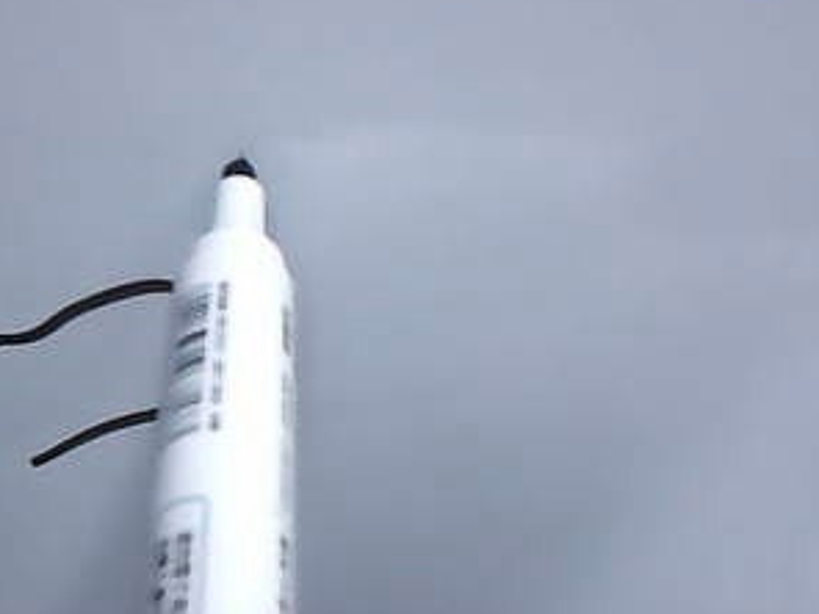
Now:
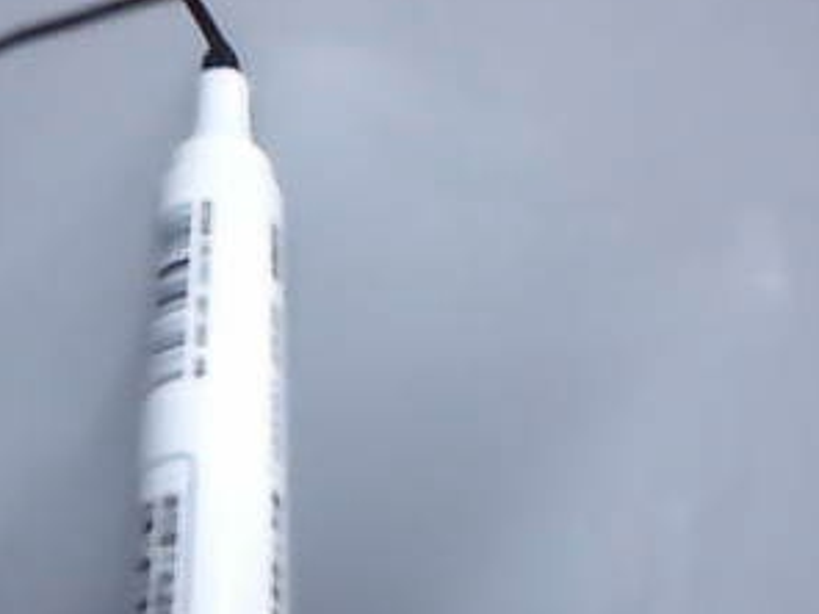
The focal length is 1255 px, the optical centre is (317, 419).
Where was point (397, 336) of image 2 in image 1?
[805, 427]
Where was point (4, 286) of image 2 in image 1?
[372, 353]
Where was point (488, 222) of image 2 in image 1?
out of view
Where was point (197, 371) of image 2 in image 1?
moved
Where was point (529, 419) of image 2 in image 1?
out of view
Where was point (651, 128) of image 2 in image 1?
out of view
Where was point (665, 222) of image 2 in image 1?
out of view
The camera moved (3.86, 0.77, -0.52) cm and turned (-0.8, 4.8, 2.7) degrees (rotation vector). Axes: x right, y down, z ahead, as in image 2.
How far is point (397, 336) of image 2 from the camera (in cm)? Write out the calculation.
In image 1: (805, 427)
Lens distortion: small
Corrected for the turn = (805, 427) rotated by (0.8, -4.8, -2.7) degrees = (687, 390)
Shift in x = 687 − 397 = 290 px
Pixels from centre = 687 − 317 = 370 px
Depth = (focal length × move right − pixels from centre × move ahead) ÷ shift = (1255 × 3.86 − 370 × (-0.52)) ÷ 290 = (4844.3 − (-192.4)) ÷ 290 = 5036.7 ÷ 290 = 17.4 cm
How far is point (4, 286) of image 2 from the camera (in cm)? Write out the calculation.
In image 1: (372, 353)
Lens distortion: small
Corrected for the turn = (372, 353) rotated by (0.8, -4.8, -2.7) degrees = (263, 335)
Shift in x = 263 − 4 = 259 px
Pixels from centre = 263 − 317 = -54 px
Depth = (focal length × move right − pixels from centre × move ahead) ÷ shift = (1255 × 3.86 − (-54) × (-0.52)) ÷ 259 = (4844.3 − 28.08) ÷ 259 = 4816.22 ÷ 259 = 18.6 cm
